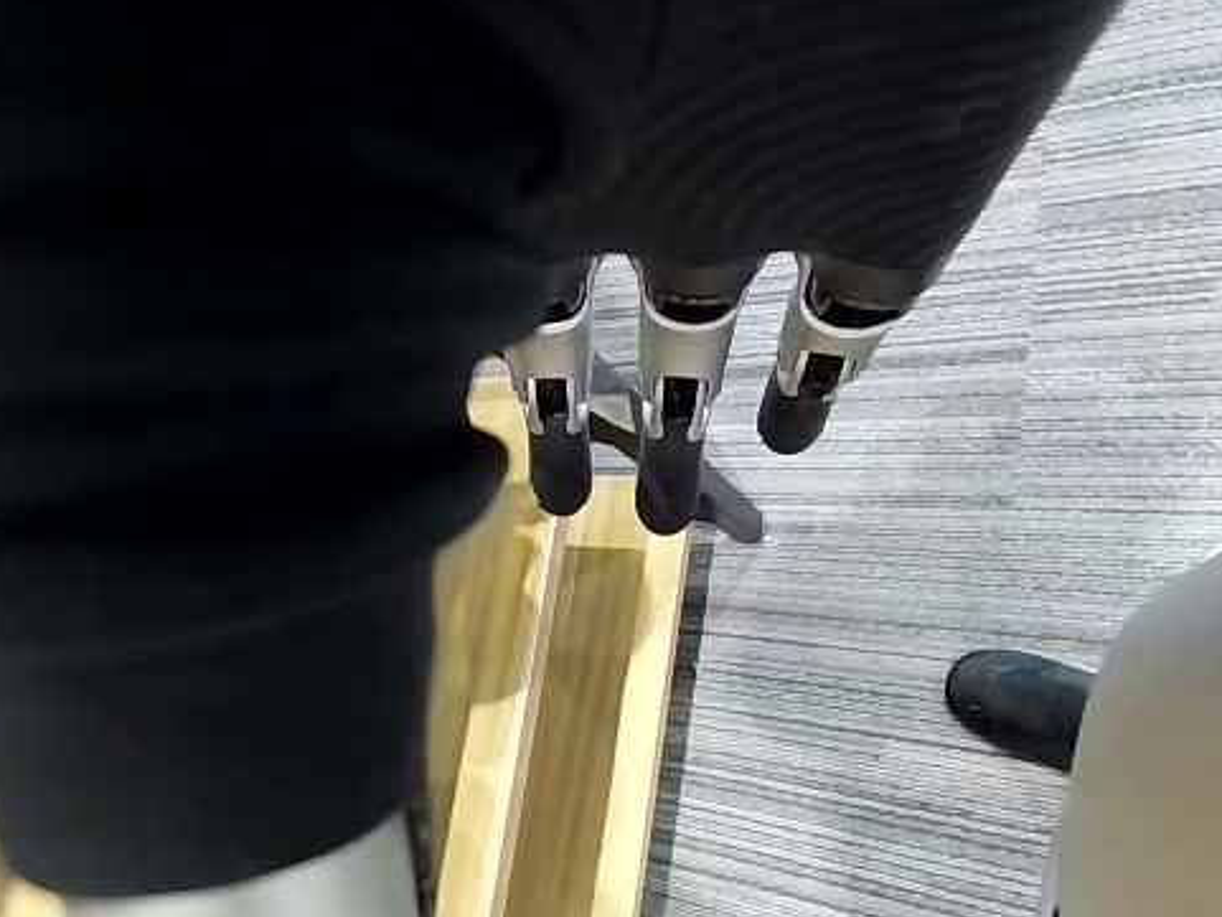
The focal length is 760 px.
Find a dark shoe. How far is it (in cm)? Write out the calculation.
Location: (1022, 702)
Endpoints: (1001, 748), (1028, 652)
Span in pixels = sqrt((1028 - 1001)^2 + (748 - 652)^2) = 100 px
Physical span: about 6.4 cm
Distance from the camera = focal length * physical span / span in pixels = 760 * 6.4 / 100 = 48.6 cm
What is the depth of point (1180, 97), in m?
0.539
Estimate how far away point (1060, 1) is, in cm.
4.8
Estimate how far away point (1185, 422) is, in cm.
49.7
